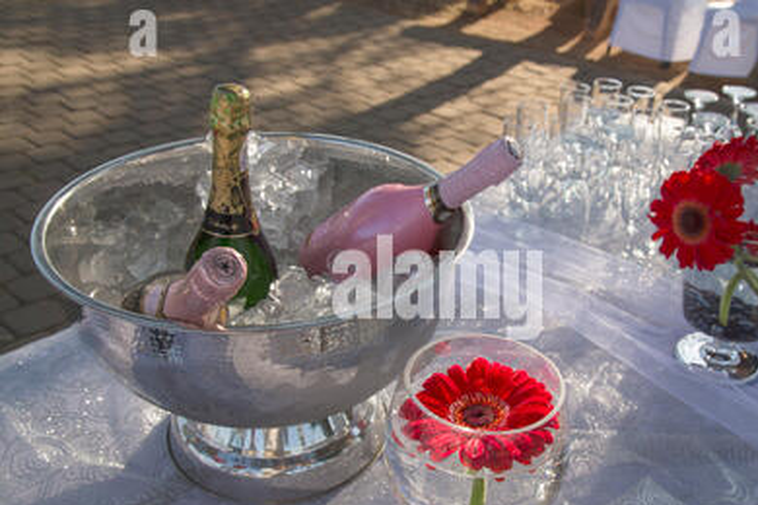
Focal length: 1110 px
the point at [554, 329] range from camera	1190 mm
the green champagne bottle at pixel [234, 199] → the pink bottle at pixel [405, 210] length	160 mm
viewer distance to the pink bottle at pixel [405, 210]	1061 mm
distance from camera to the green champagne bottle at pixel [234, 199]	1036 mm
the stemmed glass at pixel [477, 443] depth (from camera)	795 mm
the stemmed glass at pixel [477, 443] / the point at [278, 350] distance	173 mm
